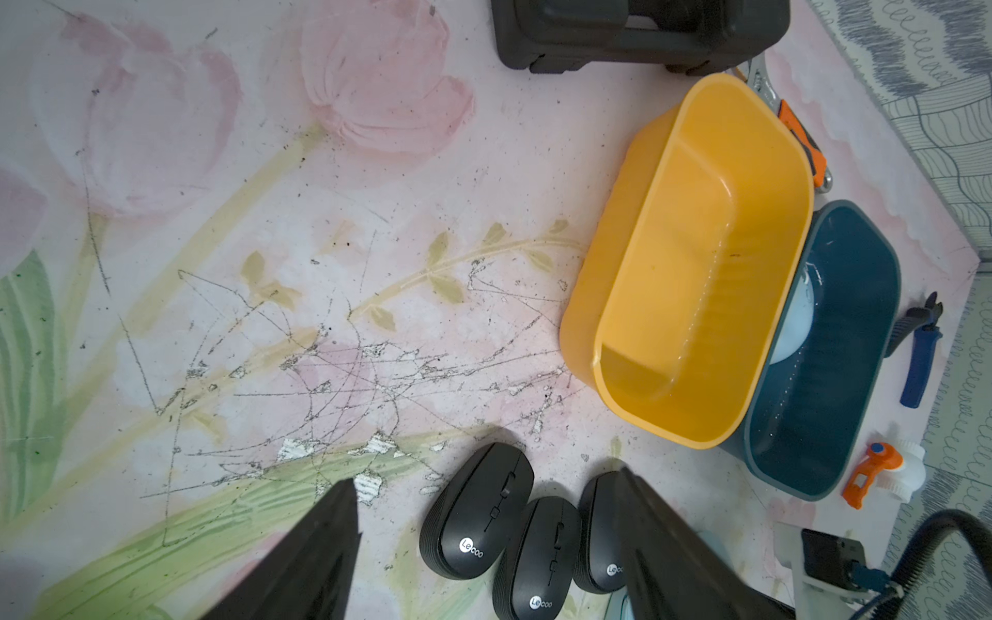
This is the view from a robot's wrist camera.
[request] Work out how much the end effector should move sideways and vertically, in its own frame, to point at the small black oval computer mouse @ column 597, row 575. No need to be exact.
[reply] You'd move 9 centimeters to the right and 23 centimeters down.
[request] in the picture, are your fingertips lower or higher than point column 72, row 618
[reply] The fingertips are higher in the picture.
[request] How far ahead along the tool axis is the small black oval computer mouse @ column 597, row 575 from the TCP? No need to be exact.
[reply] Approx. 10 centimeters.
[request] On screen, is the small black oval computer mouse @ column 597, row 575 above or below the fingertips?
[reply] The small black oval computer mouse @ column 597, row 575 appears below the fingertips in the image.
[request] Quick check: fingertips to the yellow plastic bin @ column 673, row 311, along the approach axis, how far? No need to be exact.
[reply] The yellow plastic bin @ column 673, row 311 is 23 centimeters ahead.
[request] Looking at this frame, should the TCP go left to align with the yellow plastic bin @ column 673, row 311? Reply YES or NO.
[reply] NO.
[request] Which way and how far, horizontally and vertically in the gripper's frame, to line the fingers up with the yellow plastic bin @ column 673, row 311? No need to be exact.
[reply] The alignment correction needed for the yellow plastic bin @ column 673, row 311 in the gripper's own frame is 17 centimeters to the right and 7 centimeters down.
